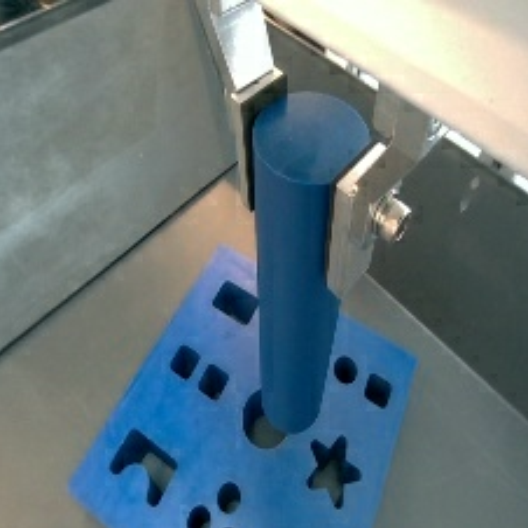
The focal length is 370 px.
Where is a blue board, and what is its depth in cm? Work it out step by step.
Pixel: (178, 473)
Opposite edges: (137, 379), (373, 521)
Apparent size = sqrt((373 - 137)^2 + (521 - 379)^2) = 275 px
Real size: about 22.6 cm
Depth = focal length * real size / apparent size = 370 * 22.6 / 275 = 30.4 cm
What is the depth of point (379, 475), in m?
0.305
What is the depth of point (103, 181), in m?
0.445
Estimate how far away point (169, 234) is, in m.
0.478
